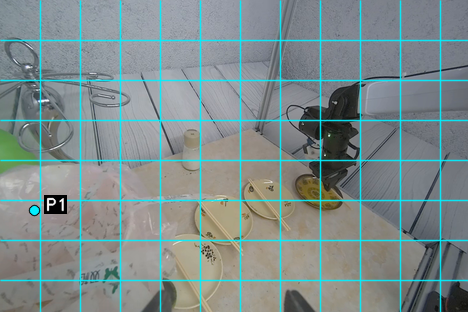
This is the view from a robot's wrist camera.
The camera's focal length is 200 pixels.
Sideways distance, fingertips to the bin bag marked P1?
left: 21.5 centimeters
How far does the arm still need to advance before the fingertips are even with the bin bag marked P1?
13.1 centimeters
